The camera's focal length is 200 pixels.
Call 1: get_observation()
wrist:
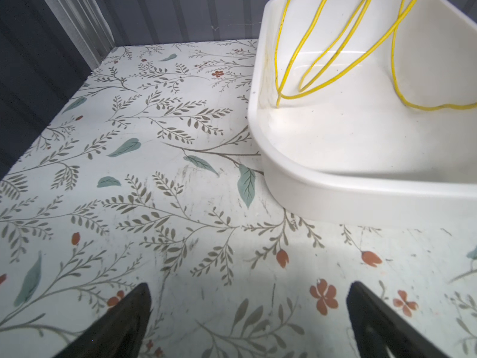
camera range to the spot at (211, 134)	20.5 cm
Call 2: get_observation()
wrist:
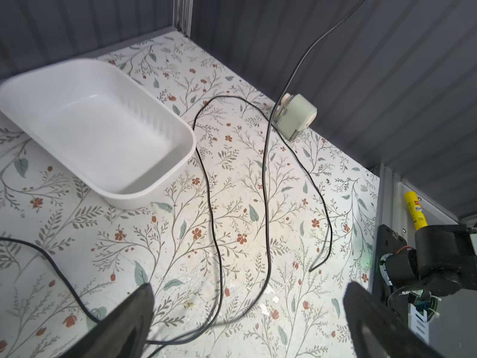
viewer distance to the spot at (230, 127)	46.7 cm
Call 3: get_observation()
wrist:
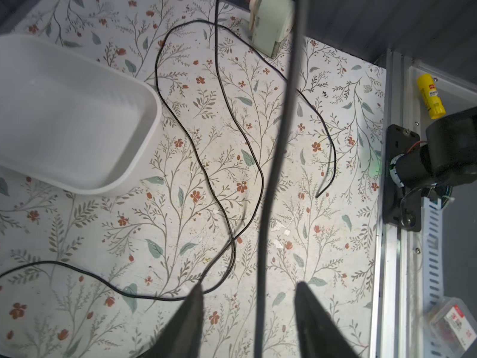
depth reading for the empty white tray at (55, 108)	33.2 cm
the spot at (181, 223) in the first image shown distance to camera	15.5 cm
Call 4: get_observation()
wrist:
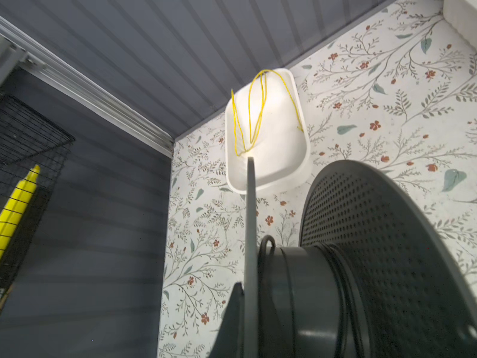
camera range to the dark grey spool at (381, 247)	9.1 cm
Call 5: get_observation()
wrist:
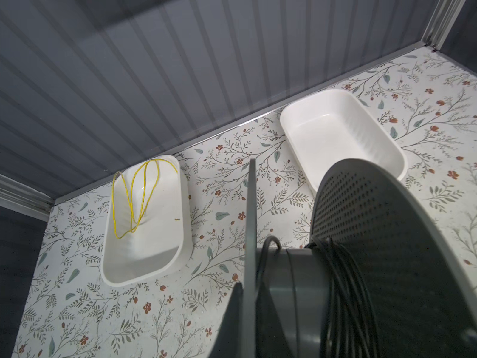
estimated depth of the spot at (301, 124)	48.0 cm
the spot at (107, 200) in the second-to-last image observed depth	49.0 cm
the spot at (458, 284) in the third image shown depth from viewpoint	33.1 cm
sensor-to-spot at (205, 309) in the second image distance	28.0 cm
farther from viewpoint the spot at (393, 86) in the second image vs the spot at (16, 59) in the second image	the spot at (393, 86) in the second image
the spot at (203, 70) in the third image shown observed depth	39.3 cm
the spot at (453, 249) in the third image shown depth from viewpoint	34.9 cm
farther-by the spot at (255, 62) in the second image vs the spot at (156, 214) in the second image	27.3 cm
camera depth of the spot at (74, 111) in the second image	36.0 cm
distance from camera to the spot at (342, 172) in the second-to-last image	13.4 cm
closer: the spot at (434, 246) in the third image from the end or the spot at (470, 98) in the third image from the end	the spot at (434, 246) in the third image from the end
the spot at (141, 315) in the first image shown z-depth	8.9 cm
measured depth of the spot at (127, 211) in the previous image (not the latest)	52.1 cm
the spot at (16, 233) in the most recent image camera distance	54.6 cm
